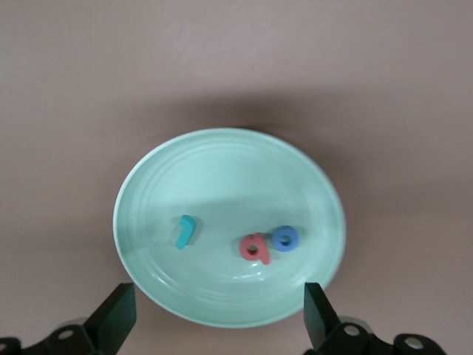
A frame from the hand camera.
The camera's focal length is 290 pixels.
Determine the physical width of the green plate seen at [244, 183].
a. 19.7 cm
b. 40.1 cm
a.
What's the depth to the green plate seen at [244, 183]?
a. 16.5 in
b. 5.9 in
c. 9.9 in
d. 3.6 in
c.
